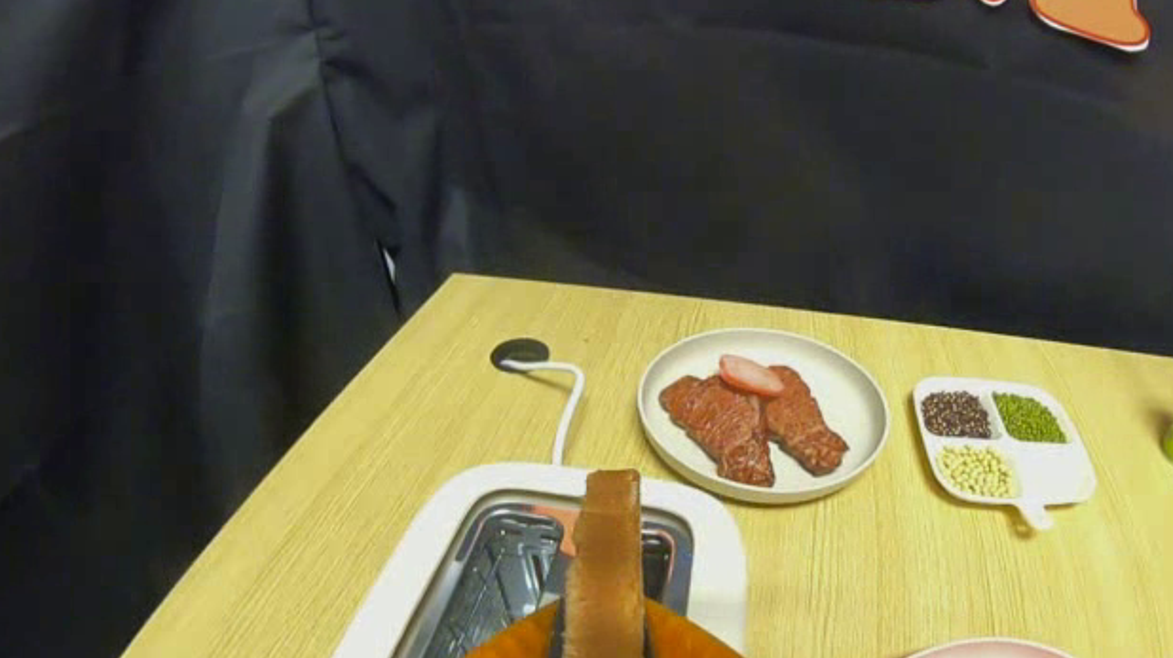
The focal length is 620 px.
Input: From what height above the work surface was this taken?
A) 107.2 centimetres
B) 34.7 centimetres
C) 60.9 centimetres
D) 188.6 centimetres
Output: B) 34.7 centimetres
